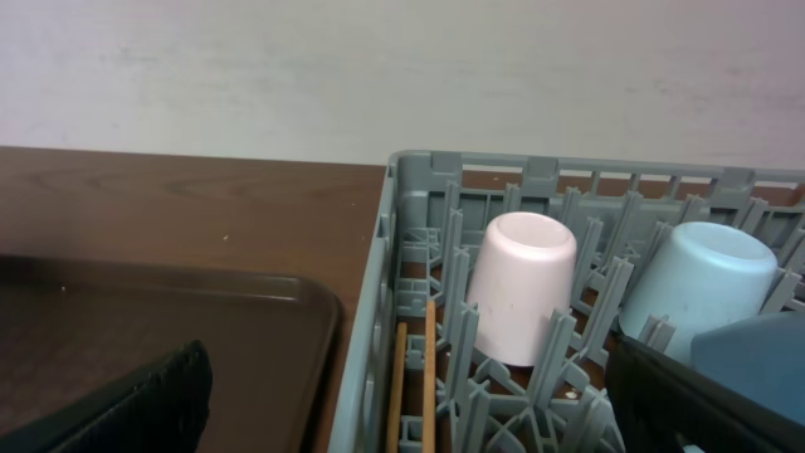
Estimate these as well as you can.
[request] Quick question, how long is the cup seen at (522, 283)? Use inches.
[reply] 3.9
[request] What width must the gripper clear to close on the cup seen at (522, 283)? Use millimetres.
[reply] 62
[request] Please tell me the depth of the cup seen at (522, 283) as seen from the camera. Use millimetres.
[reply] 243
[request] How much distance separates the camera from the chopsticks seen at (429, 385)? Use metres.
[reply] 0.263
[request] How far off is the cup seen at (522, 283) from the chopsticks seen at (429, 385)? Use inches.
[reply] 3.5
